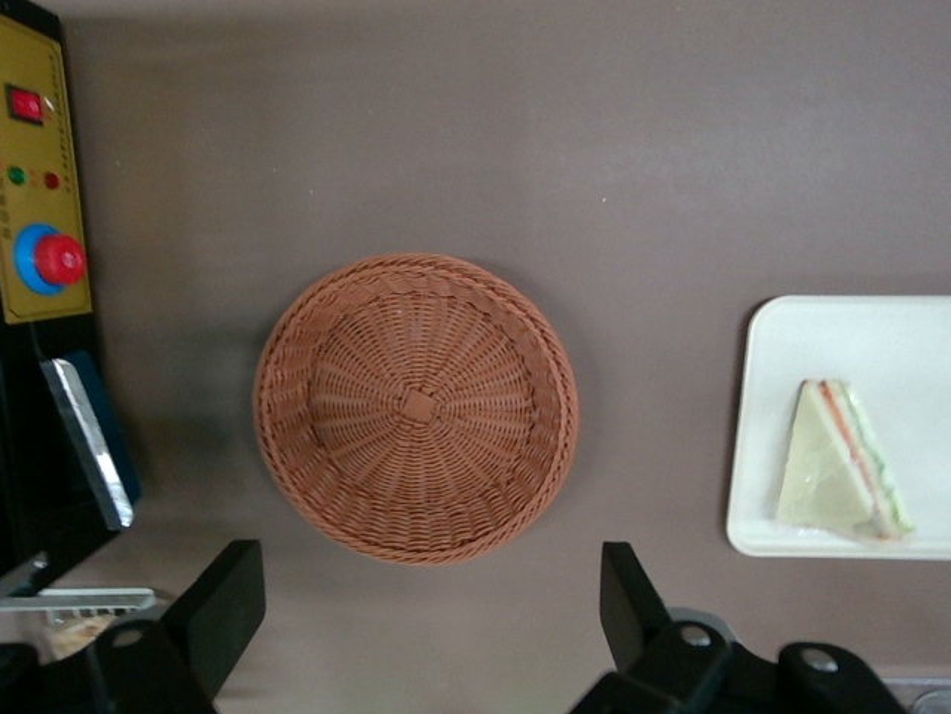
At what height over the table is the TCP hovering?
The tool tip's height over the table is 39.9 cm.

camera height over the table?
The camera is 54.6 cm above the table.

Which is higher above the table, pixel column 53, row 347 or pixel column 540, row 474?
The one that's higher is pixel column 53, row 347.

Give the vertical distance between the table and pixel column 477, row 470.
Relative to the table, the height of pixel column 477, row 470 is 1.5 cm.

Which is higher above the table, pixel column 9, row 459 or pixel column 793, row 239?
The one that's higher is pixel column 9, row 459.

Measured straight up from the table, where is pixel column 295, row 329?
Pixel column 295, row 329 is 4.8 cm above the table.

